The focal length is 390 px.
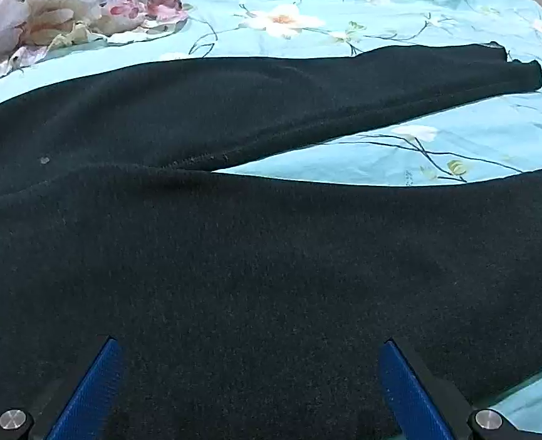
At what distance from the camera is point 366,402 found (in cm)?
13.3

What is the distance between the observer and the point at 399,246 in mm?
184

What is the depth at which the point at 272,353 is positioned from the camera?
145 mm

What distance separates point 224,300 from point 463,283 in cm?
11.2

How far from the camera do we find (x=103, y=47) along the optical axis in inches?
14.88

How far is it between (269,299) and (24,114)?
25.2 cm

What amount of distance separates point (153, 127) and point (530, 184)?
25.7 centimetres

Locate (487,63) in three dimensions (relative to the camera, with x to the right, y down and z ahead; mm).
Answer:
(224, -162, 330)

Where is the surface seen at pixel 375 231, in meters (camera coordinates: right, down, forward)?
(0.053, 0.006, 0.191)

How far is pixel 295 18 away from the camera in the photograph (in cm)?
45.6

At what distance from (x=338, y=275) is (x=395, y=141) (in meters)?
0.13

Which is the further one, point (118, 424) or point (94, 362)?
point (118, 424)

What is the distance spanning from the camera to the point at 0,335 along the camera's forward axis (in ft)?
0.45

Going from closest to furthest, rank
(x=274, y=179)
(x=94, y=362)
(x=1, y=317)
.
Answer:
(x=94, y=362), (x=1, y=317), (x=274, y=179)

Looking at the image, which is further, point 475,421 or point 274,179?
point 274,179

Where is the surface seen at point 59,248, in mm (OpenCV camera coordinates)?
(-104, 14, 171)

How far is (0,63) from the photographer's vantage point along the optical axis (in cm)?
35.1

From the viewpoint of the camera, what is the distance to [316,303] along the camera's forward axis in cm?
16.1

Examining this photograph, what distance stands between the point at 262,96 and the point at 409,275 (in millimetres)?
183

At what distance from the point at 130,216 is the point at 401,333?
140 mm

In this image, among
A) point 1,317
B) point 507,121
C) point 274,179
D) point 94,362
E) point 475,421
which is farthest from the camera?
point 507,121

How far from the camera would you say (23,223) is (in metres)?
0.18

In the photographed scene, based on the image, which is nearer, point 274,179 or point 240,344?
point 240,344
